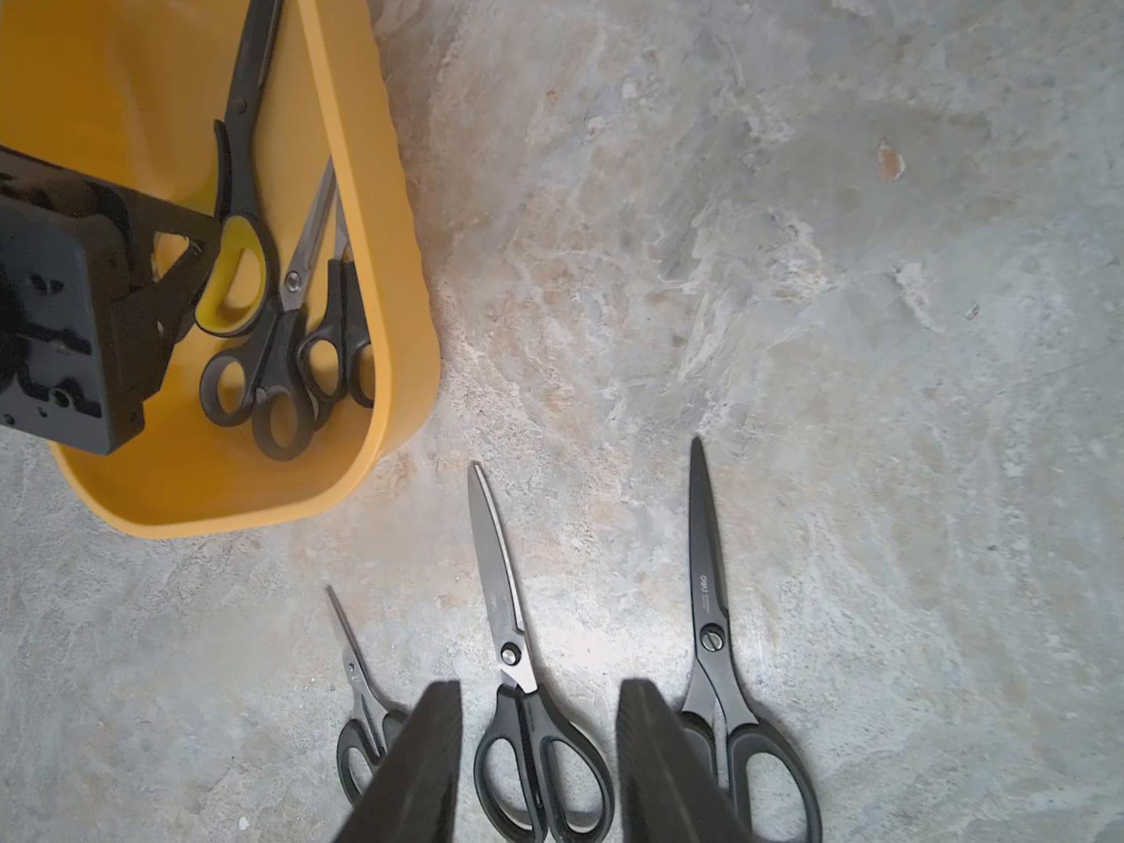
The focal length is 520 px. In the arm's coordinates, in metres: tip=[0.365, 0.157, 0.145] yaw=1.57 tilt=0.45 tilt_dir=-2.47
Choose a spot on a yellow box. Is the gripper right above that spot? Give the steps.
Yellow box: pixel (114, 56)
Where the gripper would land: (632, 496)
Gap right in the picture: about -0.258 m
Gap up in the picture: about 0.188 m
Picture right, in the arm's axes = (cos(yaw), sin(yaw)) = (cos(1.57), sin(1.57)) = (0.001, 1.000)
Picture up, in the arm's axes = (-sin(yaw), cos(yaw)) = (-1.000, 0.001)
Move = gap right * picture right + gap up * picture up = -0.258 * (0.001, 1.000) + 0.188 * (-1.000, 0.001) = (-0.188, -0.258) m
New position = tip + move = (0.365, 0.157) + (-0.188, -0.258) = (0.177, -0.101) m
Distance to move = sqrt((-0.188)^2 + (-0.258)^2) = 0.319 m
Lined up (within 0.02 m)? 0.319 >= 0.02, so no
